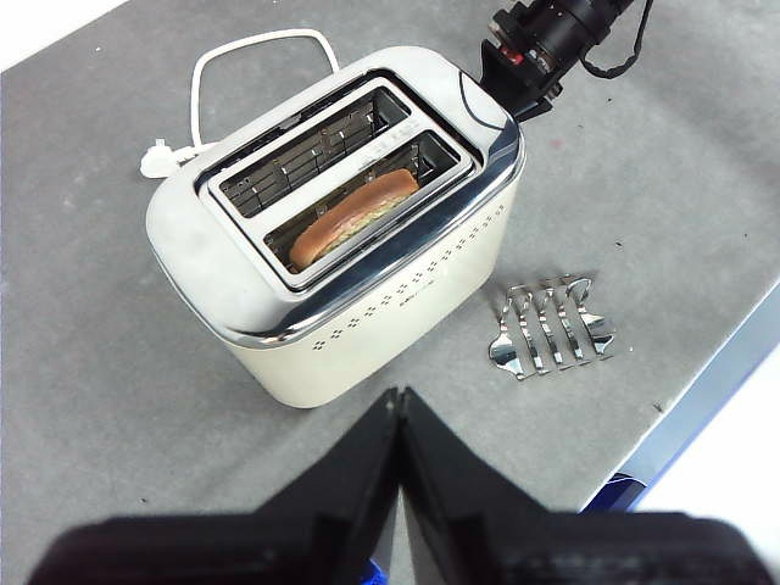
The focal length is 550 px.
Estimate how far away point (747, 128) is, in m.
0.60
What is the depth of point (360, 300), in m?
0.34
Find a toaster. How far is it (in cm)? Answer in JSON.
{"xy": [315, 328], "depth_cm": 33.0}
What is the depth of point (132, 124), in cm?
62.5
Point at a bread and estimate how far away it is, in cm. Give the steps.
Location: (372, 200)
Opposite edges: (288, 257), (410, 174)
Apparent size = sqrt((410 - 288)**2 + (257 - 174)**2) = 148 px
Real size ~ 9.6 cm
Distance = focal length * real size / apparent size = 550 * 9.6 / 148 = 35.7 cm
